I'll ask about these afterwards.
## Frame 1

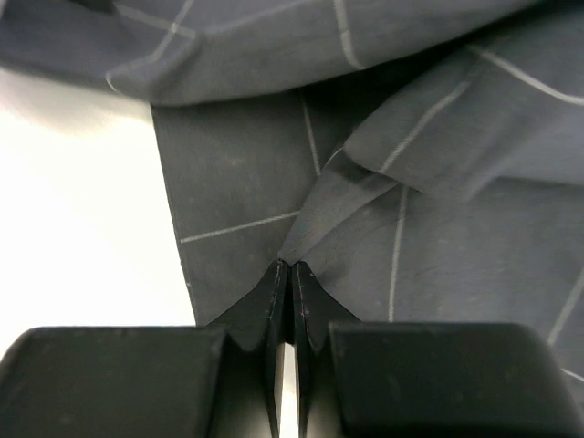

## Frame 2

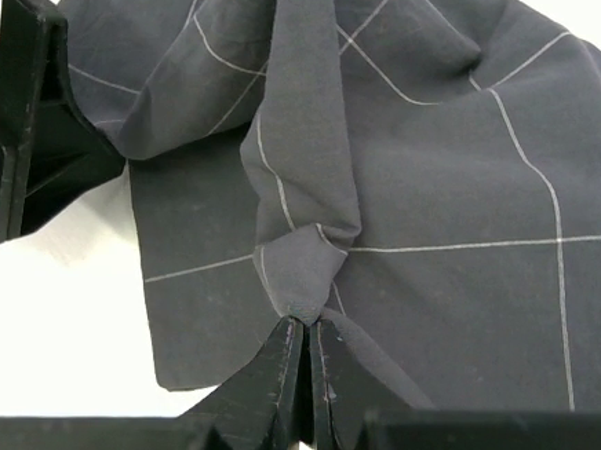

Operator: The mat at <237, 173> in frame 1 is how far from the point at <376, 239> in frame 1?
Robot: Just about 77mm.
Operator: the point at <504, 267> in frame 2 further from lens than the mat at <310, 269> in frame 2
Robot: yes
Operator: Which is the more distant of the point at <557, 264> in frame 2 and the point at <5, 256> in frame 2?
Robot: That would be the point at <5, 256> in frame 2.
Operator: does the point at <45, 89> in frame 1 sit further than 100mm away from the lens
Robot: yes
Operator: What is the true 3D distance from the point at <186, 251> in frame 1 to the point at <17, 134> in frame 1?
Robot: ~97mm
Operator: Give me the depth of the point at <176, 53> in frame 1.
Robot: I'd say 163mm.
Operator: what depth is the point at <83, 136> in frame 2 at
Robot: The point at <83, 136> in frame 2 sits about 243mm away.
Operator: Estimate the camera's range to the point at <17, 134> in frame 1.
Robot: 169mm from the camera.
